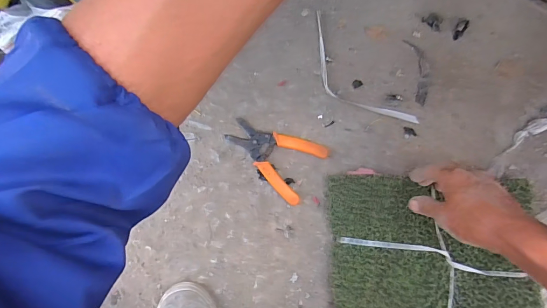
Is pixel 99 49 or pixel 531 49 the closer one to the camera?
pixel 99 49

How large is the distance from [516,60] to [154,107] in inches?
25.45

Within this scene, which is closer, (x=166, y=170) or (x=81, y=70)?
(x=81, y=70)

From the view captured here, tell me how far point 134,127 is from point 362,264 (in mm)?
426

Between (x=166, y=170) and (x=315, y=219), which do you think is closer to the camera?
(x=166, y=170)

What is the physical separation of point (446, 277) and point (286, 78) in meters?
0.384

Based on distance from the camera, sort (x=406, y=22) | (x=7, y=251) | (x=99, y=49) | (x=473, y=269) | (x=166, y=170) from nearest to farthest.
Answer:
(x=7, y=251) → (x=99, y=49) → (x=166, y=170) → (x=473, y=269) → (x=406, y=22)

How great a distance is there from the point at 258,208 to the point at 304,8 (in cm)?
33.8

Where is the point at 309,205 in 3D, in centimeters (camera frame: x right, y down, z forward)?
(5.7, 8.1, 55.9)

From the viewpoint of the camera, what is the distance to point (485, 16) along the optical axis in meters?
0.601

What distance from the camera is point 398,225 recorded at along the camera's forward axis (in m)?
0.517

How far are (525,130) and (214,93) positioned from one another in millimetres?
513

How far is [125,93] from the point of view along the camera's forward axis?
0.553ft

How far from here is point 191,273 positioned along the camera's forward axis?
1.803 ft

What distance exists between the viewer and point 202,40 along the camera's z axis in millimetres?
176

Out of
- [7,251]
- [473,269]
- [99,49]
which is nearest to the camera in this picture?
[7,251]

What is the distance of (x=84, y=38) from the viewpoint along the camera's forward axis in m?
0.161

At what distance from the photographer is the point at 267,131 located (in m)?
0.575

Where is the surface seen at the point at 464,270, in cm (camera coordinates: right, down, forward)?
(27.6, 16.8, 51.1)

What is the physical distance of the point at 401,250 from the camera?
1.681 feet

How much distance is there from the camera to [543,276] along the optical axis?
31.9 centimetres

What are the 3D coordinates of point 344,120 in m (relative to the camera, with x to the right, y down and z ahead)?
(0.116, -0.055, 0.574)

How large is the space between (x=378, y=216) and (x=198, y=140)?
30.5cm
